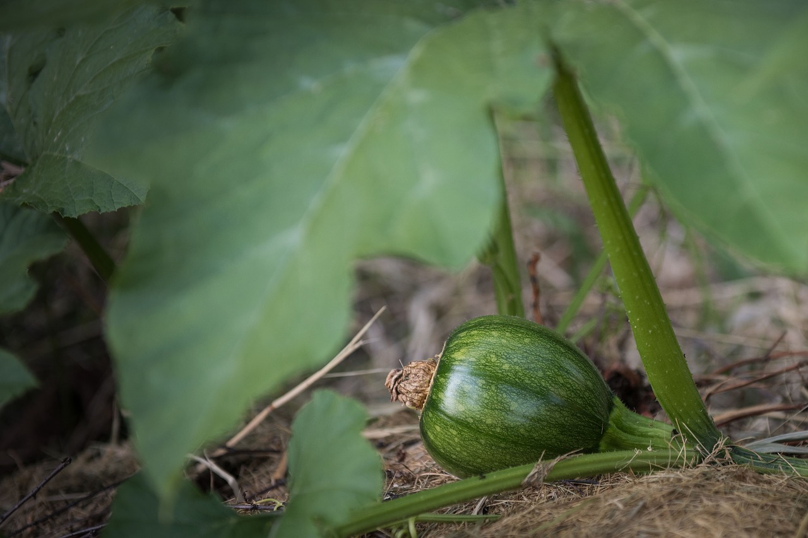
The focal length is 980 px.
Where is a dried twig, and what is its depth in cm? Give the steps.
Location: (305, 382)
Edges: (225, 445), (383, 311)
Apparent span = √((383 - 225)² + (445 - 311)²) = 207 px
Real span ≈ 11.7 cm
Distance = focal length × real span / apparent span = 980 × 11.7 / 207 = 55.4 cm
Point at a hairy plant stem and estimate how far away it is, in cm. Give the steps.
Location: (634, 274)
Edges: (557, 54), (702, 451)
Apparent span = √((702 - 557)² + (451 - 54)²) = 423 px
Real span ≈ 18.3 cm
Distance = focal length × real span / apparent span = 980 × 18.3 / 423 = 42.4 cm
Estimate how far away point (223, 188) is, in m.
0.348
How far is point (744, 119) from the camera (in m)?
0.334
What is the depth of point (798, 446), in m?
0.462
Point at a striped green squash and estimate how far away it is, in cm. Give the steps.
Location: (516, 398)
Edges: (387, 381), (671, 430)
Apparent span = √((671 - 387)² + (430 - 381)²) = 288 px
Real span ≈ 13.7 cm
Distance = focal length × real span / apparent span = 980 × 13.7 / 288 = 46.6 cm
